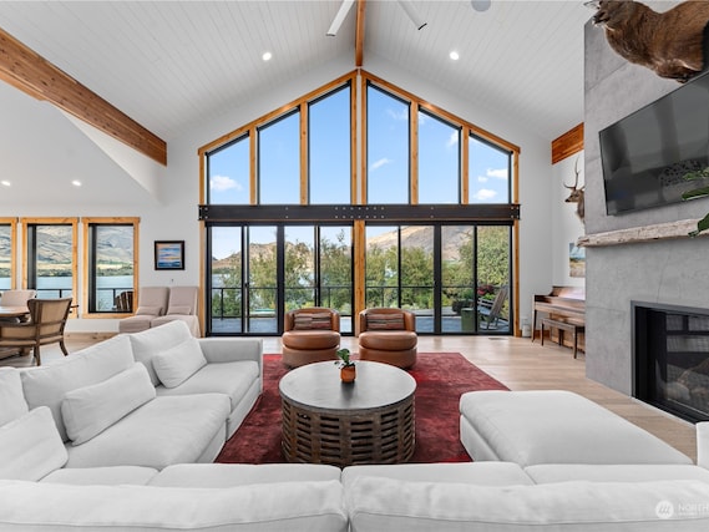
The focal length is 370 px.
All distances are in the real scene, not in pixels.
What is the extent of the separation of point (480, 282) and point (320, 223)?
3178 millimetres

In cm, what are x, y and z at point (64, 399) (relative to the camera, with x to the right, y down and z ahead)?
(-151, 69, 187)

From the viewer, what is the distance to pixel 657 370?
3.43m

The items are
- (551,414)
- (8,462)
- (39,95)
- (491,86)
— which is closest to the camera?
(8,462)

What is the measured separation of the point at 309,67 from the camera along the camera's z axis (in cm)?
672

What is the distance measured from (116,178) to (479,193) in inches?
247

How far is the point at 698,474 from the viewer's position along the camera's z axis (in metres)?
1.42

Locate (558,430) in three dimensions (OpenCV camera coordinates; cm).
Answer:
(105, 85, 190)

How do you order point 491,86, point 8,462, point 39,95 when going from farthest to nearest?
point 491,86 > point 39,95 > point 8,462

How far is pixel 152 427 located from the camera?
196cm

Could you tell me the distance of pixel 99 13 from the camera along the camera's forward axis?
3.72 m

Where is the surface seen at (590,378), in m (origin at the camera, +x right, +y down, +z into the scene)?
(2.62, 1.25, 4.12)

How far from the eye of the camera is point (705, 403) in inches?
118

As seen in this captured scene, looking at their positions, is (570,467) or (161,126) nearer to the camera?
(570,467)

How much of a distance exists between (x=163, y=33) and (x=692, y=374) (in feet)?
21.0

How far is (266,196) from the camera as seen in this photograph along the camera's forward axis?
22.5ft

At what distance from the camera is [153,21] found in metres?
4.11

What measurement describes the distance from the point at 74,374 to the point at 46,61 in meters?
4.00

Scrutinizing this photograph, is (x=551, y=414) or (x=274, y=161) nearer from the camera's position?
(x=551, y=414)

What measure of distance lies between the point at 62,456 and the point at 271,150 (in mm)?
6113

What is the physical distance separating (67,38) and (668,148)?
230 inches

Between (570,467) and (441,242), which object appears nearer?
(570,467)

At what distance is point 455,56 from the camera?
5772 millimetres
